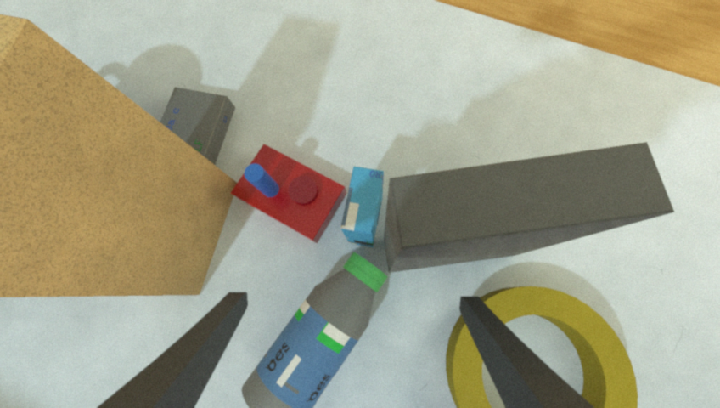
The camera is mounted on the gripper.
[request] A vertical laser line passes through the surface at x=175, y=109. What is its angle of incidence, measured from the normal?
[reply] approximately 0°
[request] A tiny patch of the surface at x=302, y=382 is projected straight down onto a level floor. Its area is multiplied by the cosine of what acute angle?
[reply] approximately 23°
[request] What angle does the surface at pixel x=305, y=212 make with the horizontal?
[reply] approximately 0°
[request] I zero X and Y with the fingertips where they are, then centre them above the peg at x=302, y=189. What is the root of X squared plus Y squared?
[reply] approximately 9cm
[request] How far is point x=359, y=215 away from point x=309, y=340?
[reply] approximately 8cm
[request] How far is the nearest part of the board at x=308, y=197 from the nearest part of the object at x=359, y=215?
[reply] approximately 1cm
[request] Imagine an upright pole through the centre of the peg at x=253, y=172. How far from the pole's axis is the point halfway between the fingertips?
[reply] approximately 11cm
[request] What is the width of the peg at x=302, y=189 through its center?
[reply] approximately 2cm
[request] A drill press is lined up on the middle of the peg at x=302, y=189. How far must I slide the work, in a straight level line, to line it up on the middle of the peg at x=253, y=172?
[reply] approximately 3cm
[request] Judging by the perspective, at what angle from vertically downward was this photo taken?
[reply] approximately 15°
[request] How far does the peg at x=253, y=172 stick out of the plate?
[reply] approximately 4cm
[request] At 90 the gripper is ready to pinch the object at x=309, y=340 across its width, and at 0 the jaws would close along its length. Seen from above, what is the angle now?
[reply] approximately 55°
